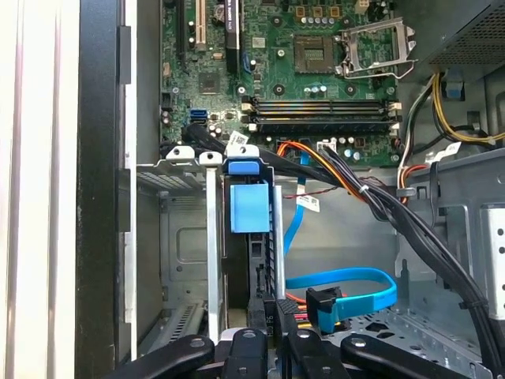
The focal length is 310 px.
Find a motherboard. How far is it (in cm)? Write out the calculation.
Location: (251, 67)
Edge pixels: (162, 83), (395, 83)
Apparent size = 395 - 162 = 233 px
Real size ~ 24.3 cm
Depth = focal length * real size / apparent size = 310 * 24.3 / 233 = 32.3 cm
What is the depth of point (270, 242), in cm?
17.9
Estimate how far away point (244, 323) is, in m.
0.171
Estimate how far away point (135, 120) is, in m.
0.161
